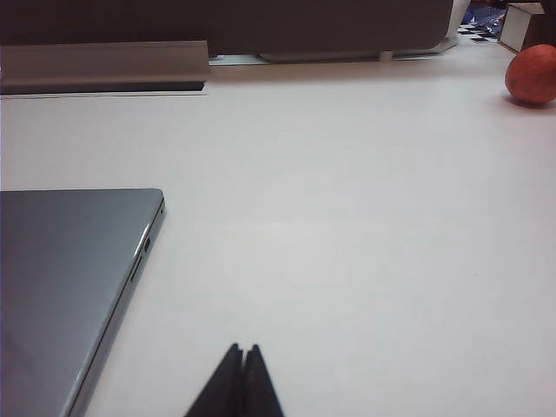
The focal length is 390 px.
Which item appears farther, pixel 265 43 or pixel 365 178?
pixel 265 43

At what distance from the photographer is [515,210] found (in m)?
0.354

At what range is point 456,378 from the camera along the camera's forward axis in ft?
0.744

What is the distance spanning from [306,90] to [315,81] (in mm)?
50

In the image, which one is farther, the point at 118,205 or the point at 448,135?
the point at 448,135

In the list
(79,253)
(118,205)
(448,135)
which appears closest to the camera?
(79,253)

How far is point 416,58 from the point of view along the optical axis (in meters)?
0.740

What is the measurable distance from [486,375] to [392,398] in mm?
58

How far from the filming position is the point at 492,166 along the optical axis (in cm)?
41.8

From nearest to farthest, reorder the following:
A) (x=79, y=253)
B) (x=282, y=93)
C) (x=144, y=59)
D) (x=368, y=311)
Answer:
1. (x=368, y=311)
2. (x=79, y=253)
3. (x=282, y=93)
4. (x=144, y=59)

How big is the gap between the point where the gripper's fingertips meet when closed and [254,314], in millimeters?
175

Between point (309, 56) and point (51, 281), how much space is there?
598 millimetres

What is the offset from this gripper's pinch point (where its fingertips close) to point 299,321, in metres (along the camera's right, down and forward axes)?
(0.020, 0.039, 0.165)

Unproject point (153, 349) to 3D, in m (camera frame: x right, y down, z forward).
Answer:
(-0.081, 0.089, 0.247)

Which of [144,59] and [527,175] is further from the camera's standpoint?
[144,59]

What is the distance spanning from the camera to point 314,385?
225mm

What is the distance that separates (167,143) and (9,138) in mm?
210

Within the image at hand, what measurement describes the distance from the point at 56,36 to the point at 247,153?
0.491m

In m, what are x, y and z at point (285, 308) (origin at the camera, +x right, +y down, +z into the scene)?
(0.002, 0.070, 0.270)

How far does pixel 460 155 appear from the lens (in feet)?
1.434

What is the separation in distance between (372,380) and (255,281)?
4.16 inches

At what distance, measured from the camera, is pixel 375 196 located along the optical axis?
0.377 m

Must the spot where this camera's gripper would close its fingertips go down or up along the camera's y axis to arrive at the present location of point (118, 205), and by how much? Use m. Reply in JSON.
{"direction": "up", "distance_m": 0.039}

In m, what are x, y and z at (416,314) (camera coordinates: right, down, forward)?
(0.089, 0.072, 0.264)

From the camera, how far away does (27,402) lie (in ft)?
0.660

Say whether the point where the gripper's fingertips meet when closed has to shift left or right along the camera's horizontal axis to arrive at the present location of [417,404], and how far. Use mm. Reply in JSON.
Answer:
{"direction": "right", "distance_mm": 82}

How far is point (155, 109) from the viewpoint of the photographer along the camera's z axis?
57.3 centimetres
